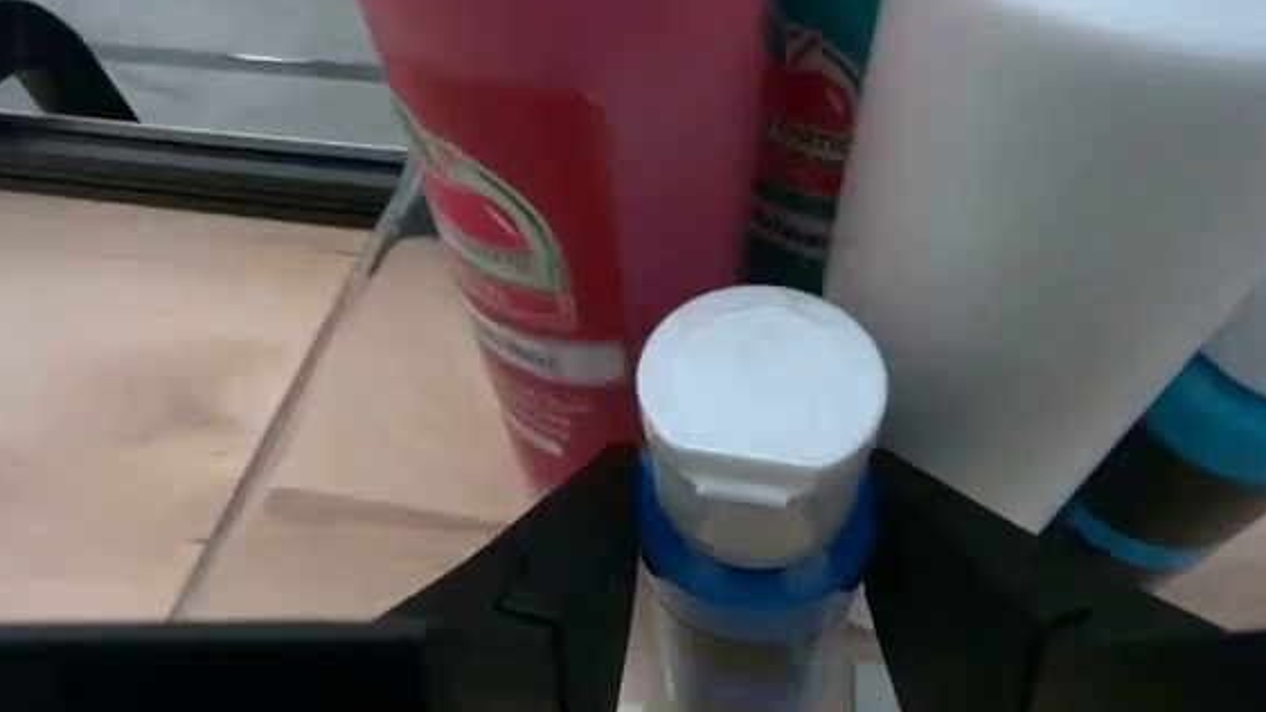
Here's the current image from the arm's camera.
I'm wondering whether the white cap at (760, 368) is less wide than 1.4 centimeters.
no
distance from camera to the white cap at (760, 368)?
8.0 centimeters, roughly.
